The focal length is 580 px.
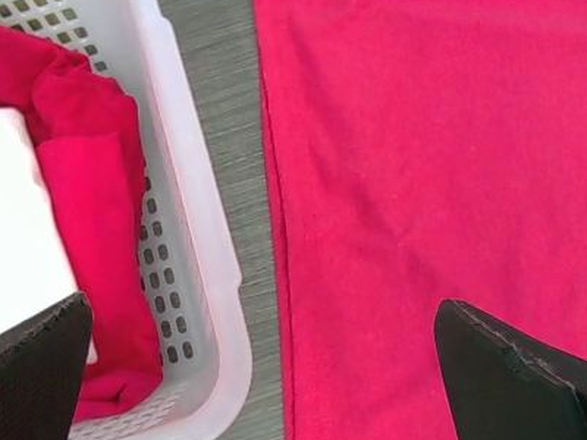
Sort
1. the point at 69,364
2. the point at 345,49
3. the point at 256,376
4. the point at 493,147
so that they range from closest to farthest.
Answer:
the point at 69,364
the point at 256,376
the point at 493,147
the point at 345,49

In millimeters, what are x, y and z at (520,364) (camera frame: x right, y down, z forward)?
(41, 26, 103)

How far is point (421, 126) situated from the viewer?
1.224 ft

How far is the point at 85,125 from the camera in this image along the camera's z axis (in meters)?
0.333

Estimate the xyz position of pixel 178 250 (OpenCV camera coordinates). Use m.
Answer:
(-0.072, 0.019, 0.358)

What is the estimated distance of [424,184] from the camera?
1.189ft

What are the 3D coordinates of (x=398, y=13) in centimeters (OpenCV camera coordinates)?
(7.1, -14.0, 39.7)

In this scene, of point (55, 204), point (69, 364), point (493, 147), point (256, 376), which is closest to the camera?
point (69, 364)

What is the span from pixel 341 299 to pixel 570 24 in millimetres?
238

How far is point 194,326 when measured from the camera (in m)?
0.344

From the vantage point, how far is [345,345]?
0.339 m

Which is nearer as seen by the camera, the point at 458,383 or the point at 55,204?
the point at 458,383

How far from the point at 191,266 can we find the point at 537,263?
20.6 cm

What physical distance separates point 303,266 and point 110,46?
0.579 feet

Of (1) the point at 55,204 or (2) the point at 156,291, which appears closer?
(1) the point at 55,204

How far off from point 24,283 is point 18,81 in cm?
11.8

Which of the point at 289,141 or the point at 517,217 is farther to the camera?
the point at 289,141

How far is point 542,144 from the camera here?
0.364 m

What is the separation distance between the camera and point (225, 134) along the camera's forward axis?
38.3 centimetres

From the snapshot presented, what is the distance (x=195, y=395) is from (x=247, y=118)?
0.192 m

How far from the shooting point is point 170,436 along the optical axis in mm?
234

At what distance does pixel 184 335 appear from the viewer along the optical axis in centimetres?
34.3

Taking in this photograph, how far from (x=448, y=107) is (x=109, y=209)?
0.722ft
